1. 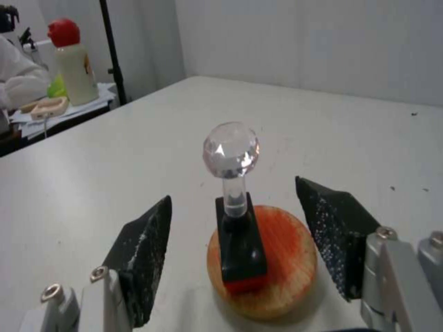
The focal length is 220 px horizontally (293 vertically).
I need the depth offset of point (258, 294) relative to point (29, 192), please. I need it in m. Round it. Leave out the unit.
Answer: -0.16
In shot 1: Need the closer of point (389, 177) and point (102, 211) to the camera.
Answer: point (389, 177)
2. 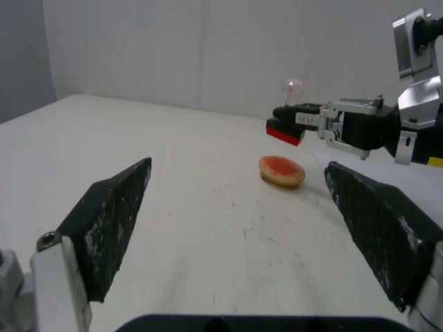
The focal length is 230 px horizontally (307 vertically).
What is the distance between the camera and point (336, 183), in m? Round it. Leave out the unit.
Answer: 0.12
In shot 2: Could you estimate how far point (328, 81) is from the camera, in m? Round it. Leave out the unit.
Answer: 0.57
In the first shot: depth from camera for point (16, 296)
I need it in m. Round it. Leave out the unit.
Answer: 0.18
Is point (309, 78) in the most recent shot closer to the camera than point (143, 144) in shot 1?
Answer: no
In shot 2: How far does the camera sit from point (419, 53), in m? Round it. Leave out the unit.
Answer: 0.26
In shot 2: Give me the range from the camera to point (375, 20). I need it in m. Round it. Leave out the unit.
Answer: 0.51
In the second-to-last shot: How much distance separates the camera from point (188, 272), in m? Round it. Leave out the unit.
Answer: 0.17
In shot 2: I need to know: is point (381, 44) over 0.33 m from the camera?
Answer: yes
